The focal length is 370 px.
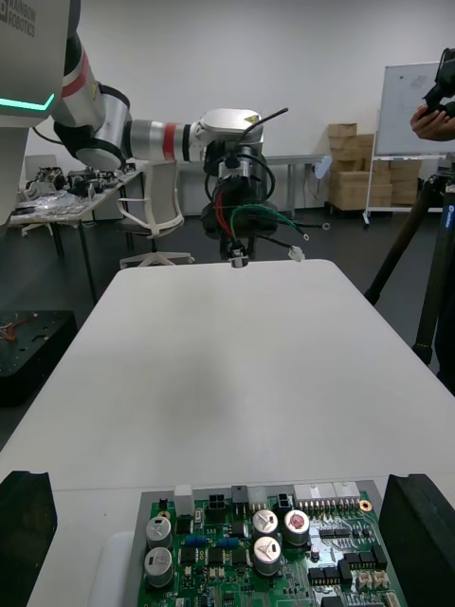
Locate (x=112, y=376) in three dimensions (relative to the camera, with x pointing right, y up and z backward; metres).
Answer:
(-0.206, -0.134, -0.697)

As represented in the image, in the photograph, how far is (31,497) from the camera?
93 millimetres

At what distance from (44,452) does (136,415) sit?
139 millimetres

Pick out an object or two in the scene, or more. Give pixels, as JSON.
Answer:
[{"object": "red ring", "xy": [172, 140]}]

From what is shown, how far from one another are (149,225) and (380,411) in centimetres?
272.5

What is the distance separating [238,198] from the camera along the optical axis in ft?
1.84

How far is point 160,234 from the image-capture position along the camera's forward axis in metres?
3.09

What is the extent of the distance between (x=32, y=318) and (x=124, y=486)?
1.96 metres

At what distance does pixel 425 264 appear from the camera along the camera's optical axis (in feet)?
11.11

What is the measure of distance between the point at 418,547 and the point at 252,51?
16.573 ft

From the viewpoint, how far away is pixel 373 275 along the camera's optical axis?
10.353ft

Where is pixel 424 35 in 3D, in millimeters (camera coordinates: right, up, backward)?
(2320, 3093, -4238)

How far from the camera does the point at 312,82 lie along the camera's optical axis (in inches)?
170.63

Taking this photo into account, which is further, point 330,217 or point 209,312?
point 330,217

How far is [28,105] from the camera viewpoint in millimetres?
289

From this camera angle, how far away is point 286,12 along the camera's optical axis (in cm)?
408.9

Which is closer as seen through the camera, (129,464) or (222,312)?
(129,464)

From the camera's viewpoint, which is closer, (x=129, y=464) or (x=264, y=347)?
(x=129, y=464)
